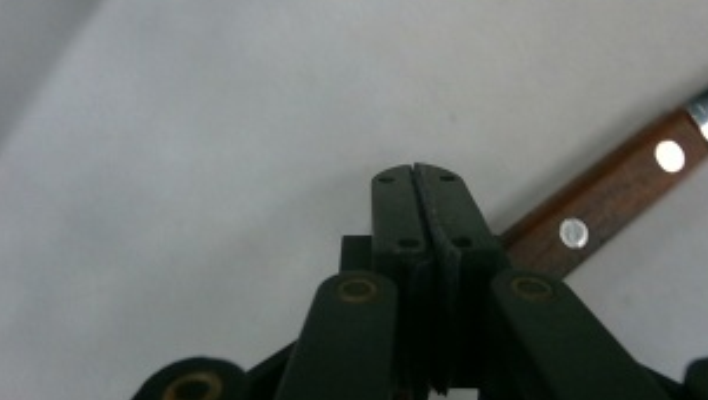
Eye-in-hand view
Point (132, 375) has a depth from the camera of 11 centimetres.
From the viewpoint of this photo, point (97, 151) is 11 centimetres away.
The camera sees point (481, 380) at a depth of 7 centimetres.
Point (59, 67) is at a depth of 11 centimetres.
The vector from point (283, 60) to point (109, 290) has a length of 6 centimetres.
